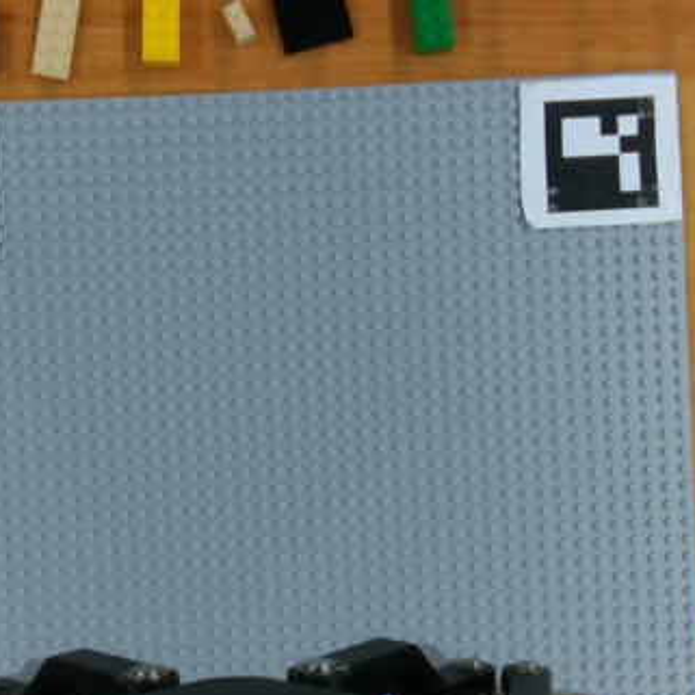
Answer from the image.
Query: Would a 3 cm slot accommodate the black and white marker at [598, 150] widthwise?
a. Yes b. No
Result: b
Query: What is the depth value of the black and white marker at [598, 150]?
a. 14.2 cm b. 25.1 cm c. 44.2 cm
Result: c
